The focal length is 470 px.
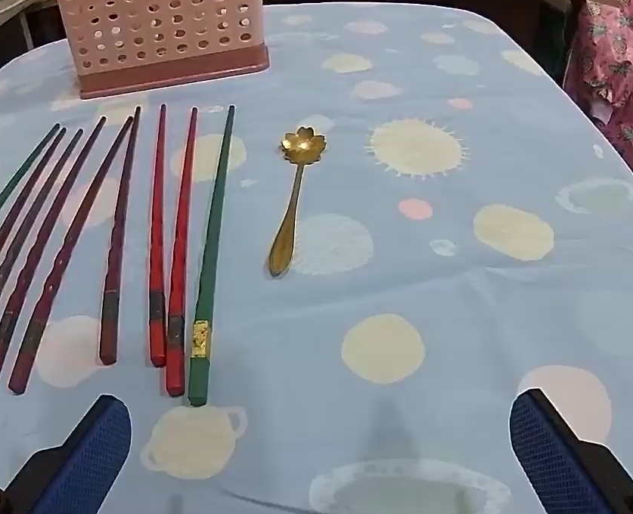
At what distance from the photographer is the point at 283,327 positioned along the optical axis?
0.21 m

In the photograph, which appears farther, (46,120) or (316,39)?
(316,39)

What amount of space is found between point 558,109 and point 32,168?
0.44 meters

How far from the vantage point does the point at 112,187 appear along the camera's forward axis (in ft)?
0.96

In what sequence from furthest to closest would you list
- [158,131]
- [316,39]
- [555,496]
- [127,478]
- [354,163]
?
1. [316,39]
2. [158,131]
3. [354,163]
4. [127,478]
5. [555,496]

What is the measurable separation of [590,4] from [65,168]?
3.308ft

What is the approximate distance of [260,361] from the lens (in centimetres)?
20.0

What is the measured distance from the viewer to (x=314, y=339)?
0.21 m

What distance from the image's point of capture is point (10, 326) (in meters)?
0.21

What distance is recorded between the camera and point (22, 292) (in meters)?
0.23

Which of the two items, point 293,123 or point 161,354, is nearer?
point 161,354

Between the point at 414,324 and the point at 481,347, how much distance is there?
3.2cm

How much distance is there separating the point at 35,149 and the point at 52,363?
220 millimetres

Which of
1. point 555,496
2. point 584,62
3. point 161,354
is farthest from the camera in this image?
point 584,62

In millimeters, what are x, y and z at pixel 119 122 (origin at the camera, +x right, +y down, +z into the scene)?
(-163, -111, 352)

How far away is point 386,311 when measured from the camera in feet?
0.71

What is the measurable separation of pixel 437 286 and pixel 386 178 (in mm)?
89

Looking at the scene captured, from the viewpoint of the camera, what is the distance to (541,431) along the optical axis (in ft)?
0.30

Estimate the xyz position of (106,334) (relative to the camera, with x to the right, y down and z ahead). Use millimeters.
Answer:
(-101, 37, 207)

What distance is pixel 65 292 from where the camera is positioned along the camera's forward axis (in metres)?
0.23

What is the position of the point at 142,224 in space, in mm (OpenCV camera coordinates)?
(-103, -19, 265)

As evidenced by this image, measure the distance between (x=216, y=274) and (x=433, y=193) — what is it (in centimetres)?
13.5

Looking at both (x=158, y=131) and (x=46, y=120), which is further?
(x=46, y=120)
